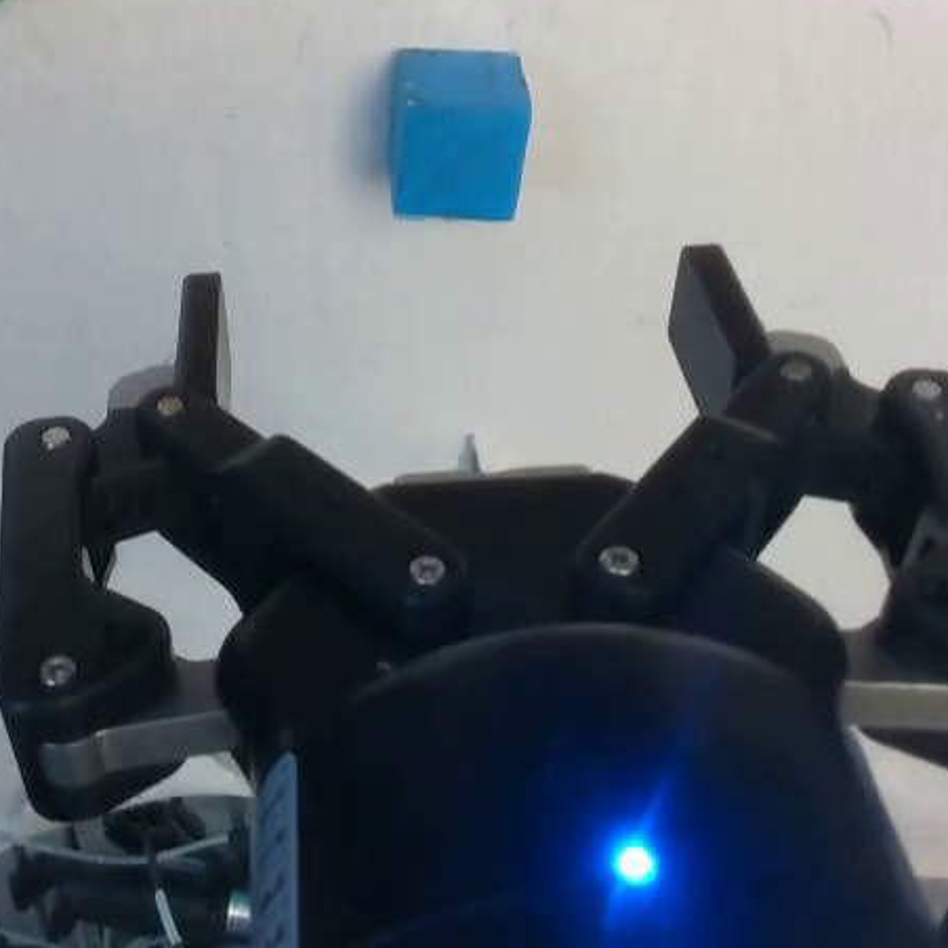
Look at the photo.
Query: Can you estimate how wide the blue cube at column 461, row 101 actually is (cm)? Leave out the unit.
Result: 5.0
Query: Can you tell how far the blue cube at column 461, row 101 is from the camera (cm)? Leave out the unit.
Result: 47.9
